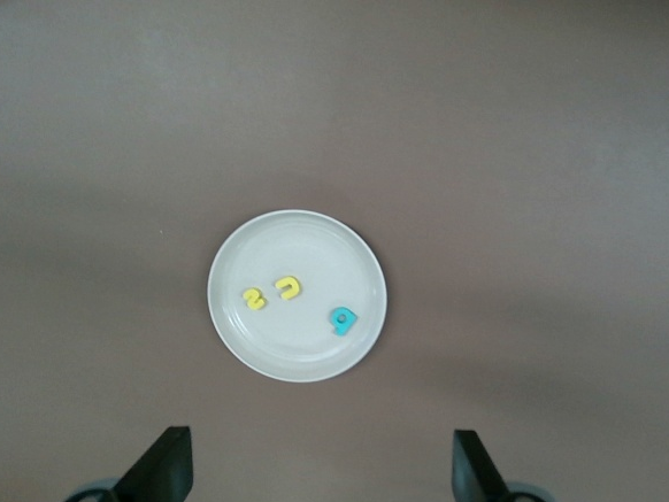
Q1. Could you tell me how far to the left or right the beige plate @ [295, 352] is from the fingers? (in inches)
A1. Should be 2.2 inches left.

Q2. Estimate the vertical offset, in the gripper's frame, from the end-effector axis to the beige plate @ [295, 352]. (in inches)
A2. Move 2.8 inches down.

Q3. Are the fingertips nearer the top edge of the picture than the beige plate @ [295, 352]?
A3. No.

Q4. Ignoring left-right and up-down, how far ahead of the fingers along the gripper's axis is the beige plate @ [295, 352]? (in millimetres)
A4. 360 millimetres from the fingertips.

